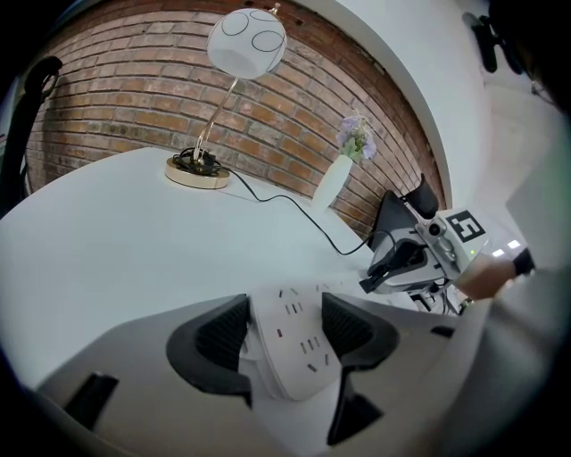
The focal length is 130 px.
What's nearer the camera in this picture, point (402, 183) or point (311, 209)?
point (311, 209)
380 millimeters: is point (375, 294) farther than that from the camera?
No
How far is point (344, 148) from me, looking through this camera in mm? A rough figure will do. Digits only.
377
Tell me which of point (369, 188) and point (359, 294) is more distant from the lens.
point (369, 188)
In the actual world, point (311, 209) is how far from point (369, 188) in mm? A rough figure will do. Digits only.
427
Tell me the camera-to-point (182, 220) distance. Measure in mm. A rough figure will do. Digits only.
153
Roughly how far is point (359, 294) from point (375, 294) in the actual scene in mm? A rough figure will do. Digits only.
38
